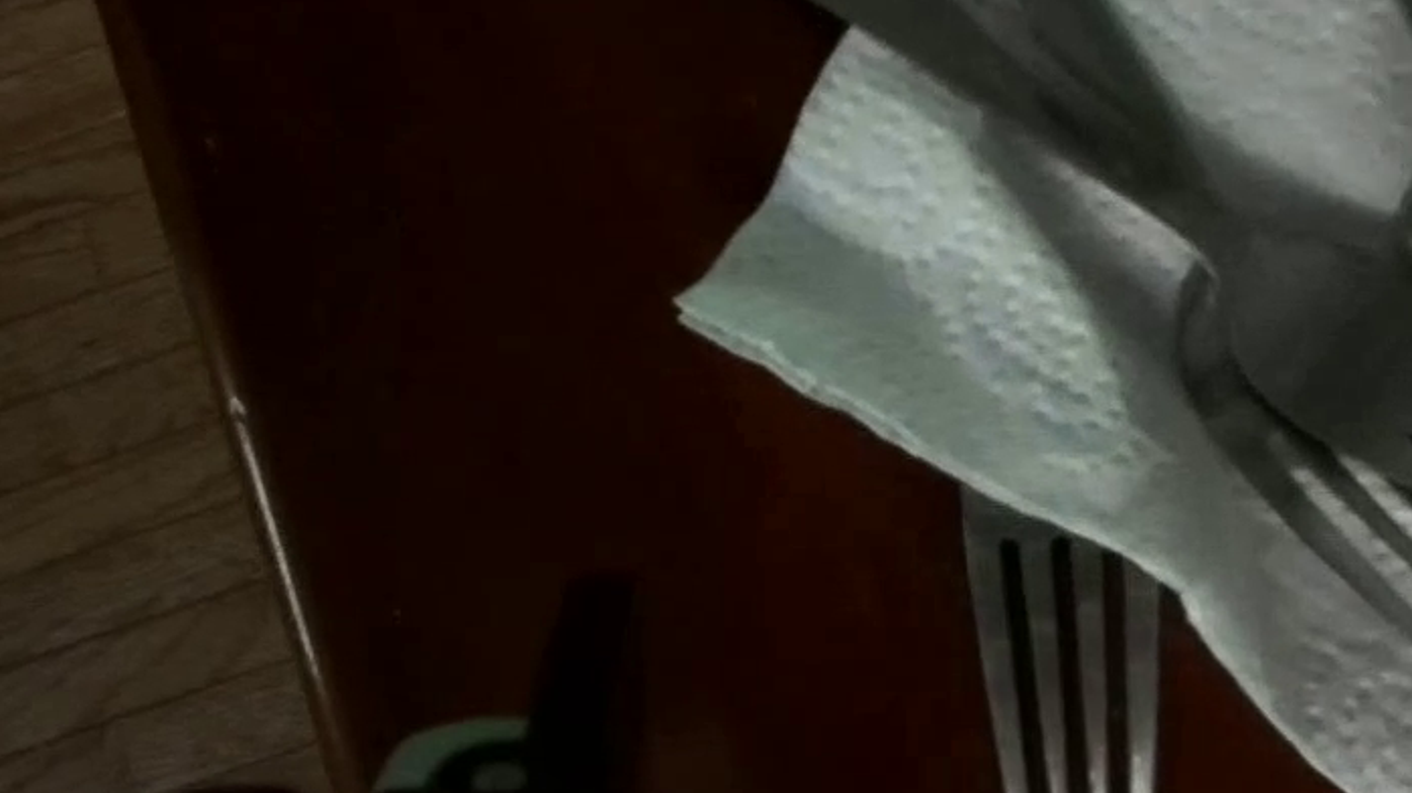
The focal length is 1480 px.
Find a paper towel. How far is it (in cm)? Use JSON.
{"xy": [941, 280], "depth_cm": 21.3}
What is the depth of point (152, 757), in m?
1.013
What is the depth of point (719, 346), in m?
0.222
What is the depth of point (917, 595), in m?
0.216
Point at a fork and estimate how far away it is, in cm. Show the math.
Pixel: (1067, 634)
Edges: (987, 693), (1158, 674)
Size in pixels = sqrt((1158 - 987)**2 + (693 - 674)**2) = 172 px
Actual size ~ 2.4 cm
Distance = focal length * actual size / size in pixels = 1480 * 2.4 / 172 = 20.7 cm
